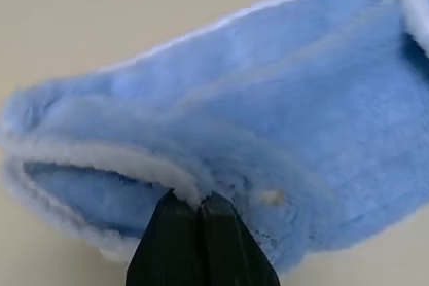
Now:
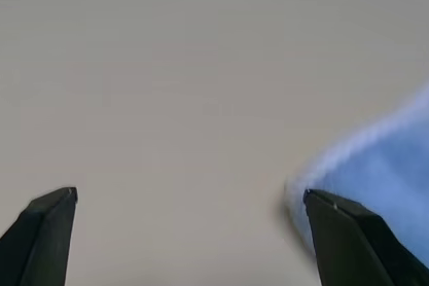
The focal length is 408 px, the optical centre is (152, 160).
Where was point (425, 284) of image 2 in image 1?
on the gripper
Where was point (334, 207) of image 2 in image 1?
on the gripper
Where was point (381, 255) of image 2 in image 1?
on the gripper
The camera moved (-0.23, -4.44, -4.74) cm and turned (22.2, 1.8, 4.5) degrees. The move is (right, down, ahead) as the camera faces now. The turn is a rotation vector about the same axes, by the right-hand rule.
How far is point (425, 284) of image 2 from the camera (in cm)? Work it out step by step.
In image 1: it moves with the camera, so can't triangulate
Estimated depth ~ 7.5 cm
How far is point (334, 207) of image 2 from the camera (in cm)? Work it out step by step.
In image 1: it moves with the camera, so can't triangulate
Estimated depth ~ 10.3 cm
